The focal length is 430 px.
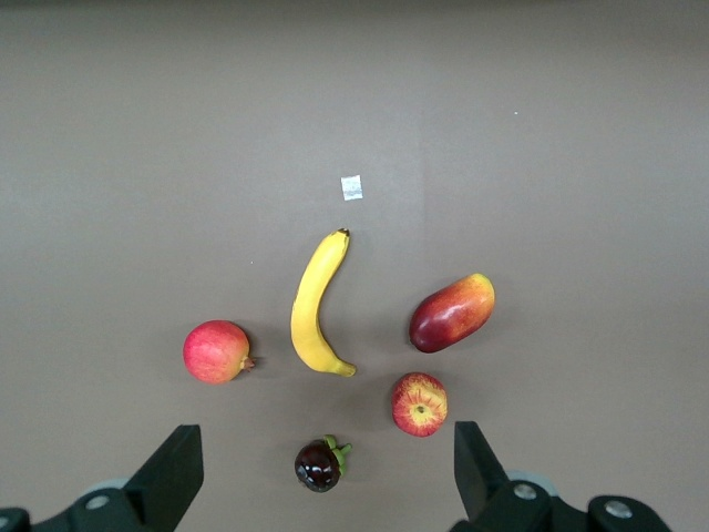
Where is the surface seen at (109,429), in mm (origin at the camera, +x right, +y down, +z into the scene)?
(-346, 221, 592)

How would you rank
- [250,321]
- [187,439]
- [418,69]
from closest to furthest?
[187,439] < [418,69] < [250,321]

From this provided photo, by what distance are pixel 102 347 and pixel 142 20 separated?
42.7 centimetres

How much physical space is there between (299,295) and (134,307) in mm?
229

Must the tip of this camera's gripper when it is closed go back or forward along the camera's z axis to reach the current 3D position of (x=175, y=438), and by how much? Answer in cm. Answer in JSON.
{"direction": "back", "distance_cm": 2.9}

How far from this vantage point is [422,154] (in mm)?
544

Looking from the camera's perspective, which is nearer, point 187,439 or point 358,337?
point 187,439

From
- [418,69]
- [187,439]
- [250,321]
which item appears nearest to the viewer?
[187,439]

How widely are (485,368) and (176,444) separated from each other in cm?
50.0

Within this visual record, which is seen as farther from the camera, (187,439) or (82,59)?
(82,59)

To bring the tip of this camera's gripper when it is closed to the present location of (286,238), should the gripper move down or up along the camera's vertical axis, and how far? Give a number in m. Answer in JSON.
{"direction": "up", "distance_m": 0.104}

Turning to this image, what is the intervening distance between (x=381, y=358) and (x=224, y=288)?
229 millimetres

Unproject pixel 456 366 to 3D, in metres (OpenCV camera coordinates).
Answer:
(0.132, 0.127, 0.573)

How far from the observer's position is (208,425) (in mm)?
588

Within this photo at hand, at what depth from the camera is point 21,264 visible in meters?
0.570

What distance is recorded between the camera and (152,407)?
1.926 ft

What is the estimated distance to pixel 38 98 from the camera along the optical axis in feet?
1.790

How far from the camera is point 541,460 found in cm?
58.3

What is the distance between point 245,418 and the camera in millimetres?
586

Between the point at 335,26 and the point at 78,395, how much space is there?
1.960 ft

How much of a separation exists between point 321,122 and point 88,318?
408 millimetres

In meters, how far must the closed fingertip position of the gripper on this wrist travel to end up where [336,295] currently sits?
0.403

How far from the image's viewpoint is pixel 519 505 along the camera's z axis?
99 millimetres

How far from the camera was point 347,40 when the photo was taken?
0.530 metres

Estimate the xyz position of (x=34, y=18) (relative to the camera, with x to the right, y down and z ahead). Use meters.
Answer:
(-0.404, -0.316, 0.535)

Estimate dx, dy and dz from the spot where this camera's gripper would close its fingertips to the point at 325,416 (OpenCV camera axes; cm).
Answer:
(-3.4, 13.6, 42.0)
